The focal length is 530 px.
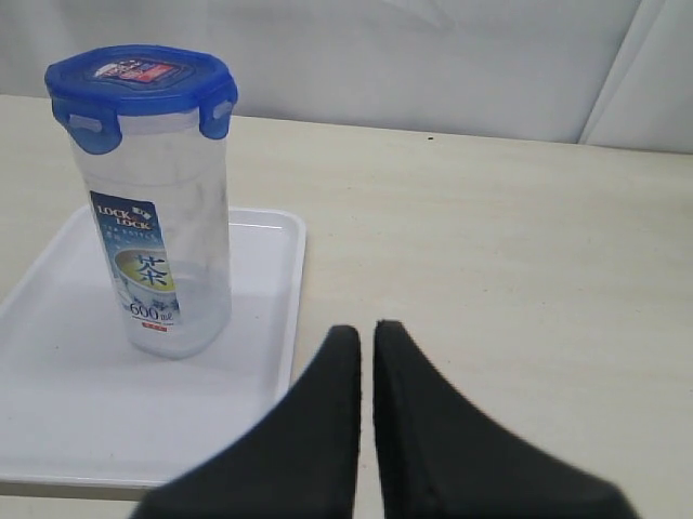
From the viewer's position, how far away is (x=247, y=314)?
386 mm

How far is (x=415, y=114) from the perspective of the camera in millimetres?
673

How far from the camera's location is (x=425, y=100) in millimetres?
659

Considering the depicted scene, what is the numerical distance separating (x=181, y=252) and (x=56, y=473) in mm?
128

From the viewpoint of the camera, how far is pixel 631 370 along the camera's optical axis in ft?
1.231

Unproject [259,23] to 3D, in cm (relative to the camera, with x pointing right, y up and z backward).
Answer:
(-9.9, 24.5, -61.5)

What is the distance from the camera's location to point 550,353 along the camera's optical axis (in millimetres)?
382

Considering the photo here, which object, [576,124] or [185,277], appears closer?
[185,277]

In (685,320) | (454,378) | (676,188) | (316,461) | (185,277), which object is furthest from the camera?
(676,188)

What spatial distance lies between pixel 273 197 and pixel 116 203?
0.862 ft

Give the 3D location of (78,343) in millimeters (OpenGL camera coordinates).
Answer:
(-173, -69, -349)

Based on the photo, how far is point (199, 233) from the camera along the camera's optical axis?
0.290 meters

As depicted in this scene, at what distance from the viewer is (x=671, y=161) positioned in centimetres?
67.4

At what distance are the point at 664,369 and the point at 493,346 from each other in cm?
12.0

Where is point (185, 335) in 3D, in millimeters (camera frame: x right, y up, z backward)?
(-101, -63, -339)

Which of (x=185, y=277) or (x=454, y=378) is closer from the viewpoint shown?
(x=185, y=277)

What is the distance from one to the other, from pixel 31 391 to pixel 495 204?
427mm

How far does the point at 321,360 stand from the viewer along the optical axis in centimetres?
9.5

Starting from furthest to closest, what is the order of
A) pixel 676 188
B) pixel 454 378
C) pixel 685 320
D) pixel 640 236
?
pixel 676 188
pixel 640 236
pixel 685 320
pixel 454 378

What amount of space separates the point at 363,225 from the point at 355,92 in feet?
0.767

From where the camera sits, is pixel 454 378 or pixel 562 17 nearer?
pixel 454 378

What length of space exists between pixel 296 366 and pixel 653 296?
0.999 feet

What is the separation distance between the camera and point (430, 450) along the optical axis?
0.215ft
